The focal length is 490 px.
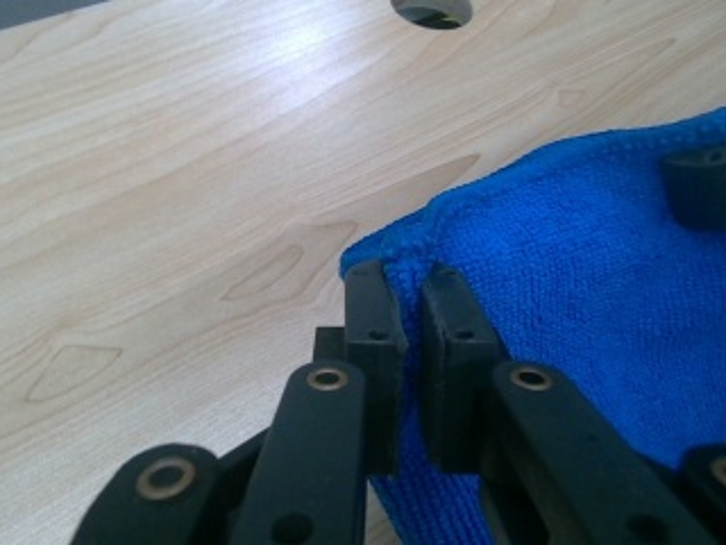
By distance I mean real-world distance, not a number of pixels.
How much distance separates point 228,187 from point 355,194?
53 mm

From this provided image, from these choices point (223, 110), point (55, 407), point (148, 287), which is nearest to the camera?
point (55, 407)

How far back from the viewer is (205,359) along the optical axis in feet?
0.55

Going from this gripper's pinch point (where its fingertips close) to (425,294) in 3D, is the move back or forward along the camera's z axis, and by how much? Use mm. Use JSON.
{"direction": "back", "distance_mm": 23}

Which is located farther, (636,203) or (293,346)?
(293,346)

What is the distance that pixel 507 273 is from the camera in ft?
0.34

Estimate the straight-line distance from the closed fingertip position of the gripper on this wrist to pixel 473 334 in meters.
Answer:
0.04

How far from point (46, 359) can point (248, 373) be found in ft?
0.22

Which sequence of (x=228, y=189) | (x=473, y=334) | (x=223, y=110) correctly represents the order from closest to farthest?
(x=473, y=334) → (x=228, y=189) → (x=223, y=110)

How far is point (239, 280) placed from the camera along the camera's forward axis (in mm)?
183

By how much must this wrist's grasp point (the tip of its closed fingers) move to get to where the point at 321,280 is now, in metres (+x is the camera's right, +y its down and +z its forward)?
(-0.023, -0.004, 0.074)

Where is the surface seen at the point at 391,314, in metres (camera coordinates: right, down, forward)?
(0.005, 0.007, 0.083)

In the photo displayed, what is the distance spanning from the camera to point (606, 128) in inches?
9.94

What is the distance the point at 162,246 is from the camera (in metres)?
0.19

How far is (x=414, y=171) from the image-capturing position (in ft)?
0.73

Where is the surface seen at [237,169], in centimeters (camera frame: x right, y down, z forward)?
(-5.4, -4.4, 20.9)

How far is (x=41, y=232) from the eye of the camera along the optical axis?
7.20 inches

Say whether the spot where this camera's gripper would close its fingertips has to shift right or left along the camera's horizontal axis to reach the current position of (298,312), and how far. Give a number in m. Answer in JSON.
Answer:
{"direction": "left", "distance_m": 0.030}

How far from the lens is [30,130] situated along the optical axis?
20.7 cm

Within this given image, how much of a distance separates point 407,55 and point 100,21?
0.16 m

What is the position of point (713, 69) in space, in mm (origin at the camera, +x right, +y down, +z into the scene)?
(205, -119, 291)

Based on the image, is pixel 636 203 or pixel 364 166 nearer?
pixel 636 203

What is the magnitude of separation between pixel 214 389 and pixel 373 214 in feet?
0.31

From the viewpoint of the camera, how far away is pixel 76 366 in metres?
0.16

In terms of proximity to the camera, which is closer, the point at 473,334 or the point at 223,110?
the point at 473,334

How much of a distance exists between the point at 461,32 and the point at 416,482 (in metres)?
0.26

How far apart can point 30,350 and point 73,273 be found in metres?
0.03
